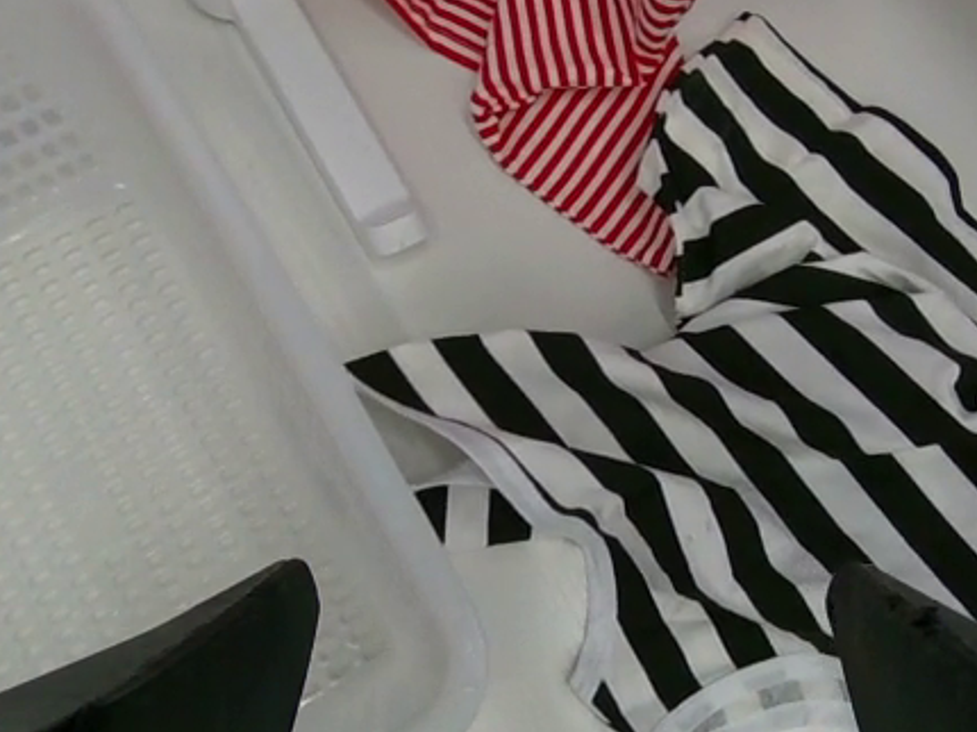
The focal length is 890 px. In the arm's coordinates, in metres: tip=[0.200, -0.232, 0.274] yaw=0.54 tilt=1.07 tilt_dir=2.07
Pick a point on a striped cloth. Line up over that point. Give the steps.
Striped cloth: pixel (873, 389)
Where the gripper would land: (540, 630)
Offset right in the picture ≈ 0.138 m
Offset up in the picture ≈ 0.102 m
Picture right, in the arm's axes = (cos(yaw), sin(yaw)) = (cos(0.54), sin(0.54)) = (0.858, 0.514)
Picture up, in the arm's axes = (-sin(yaw), cos(yaw)) = (-0.514, 0.858)
Move = offset right × picture right + offset up × picture up = 0.138 × (0.858, 0.514) + 0.102 × (-0.514, 0.858) = (0.066, 0.158) m
New position = tip + move = (0.200, -0.232) + (0.066, 0.158) = (0.266, -0.074) m
Length of the move = √(0.066² + 0.158²) = 0.171 m
Already lined up (within 0.02 m)? 0.171 ≥ 0.02, so no
